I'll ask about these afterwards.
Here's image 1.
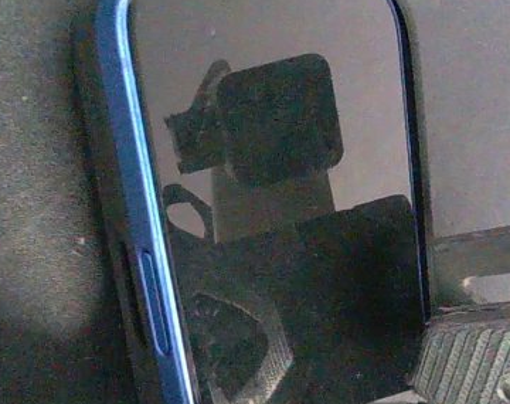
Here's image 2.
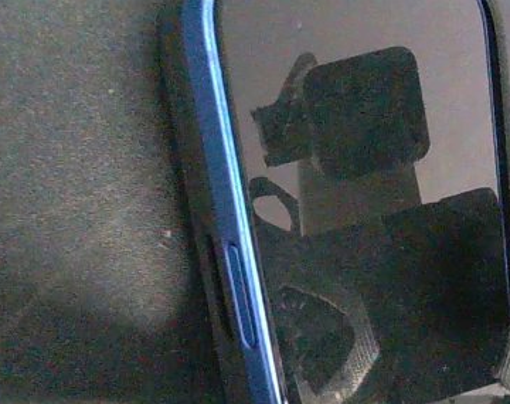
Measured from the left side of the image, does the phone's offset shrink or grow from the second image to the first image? shrink
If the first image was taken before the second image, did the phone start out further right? no
